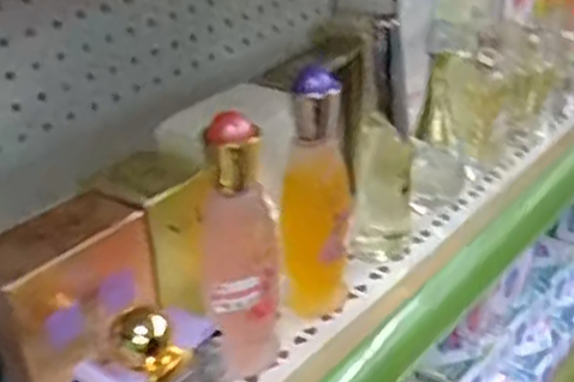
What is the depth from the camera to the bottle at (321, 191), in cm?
44.7
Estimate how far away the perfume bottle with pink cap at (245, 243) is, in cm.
39.7
